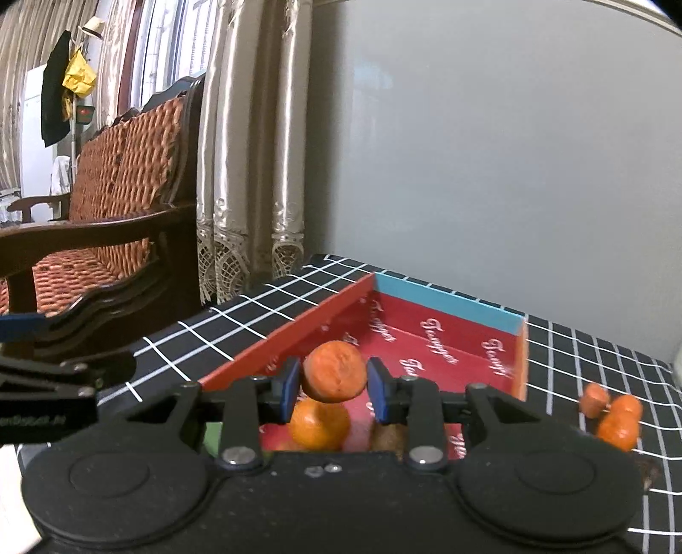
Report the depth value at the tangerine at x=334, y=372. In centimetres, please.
11.3
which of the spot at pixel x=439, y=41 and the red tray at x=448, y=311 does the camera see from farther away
spot at pixel x=439, y=41
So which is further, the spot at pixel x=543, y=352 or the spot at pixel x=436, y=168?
spot at pixel x=436, y=168
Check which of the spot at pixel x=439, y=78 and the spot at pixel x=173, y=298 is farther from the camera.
spot at pixel x=173, y=298
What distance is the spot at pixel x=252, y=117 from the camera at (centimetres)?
50.6
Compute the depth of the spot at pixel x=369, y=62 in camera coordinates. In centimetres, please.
46.2
